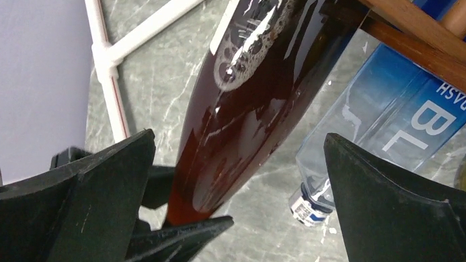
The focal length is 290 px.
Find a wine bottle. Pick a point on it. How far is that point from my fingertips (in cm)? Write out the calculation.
Where the fingertips would meet: pixel (238, 136), depth: about 14.9 cm
Wine bottle: pixel (288, 28), depth: about 15.5 cm
Forward = object depth - fingertip depth = 15.5 - 14.9 = 0.6 cm
Right of the fingertips: about 2.7 cm
Down from the fingertips: about -5.6 cm
Straight-line distance = sqrt(forward^2 + right^2 + down^2) = sqrt(0.6^2 + 2.7^2 + (-5.6)^2) = 6.2 cm
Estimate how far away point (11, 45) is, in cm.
47.8
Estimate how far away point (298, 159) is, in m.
0.254
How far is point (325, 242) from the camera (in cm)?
32.5
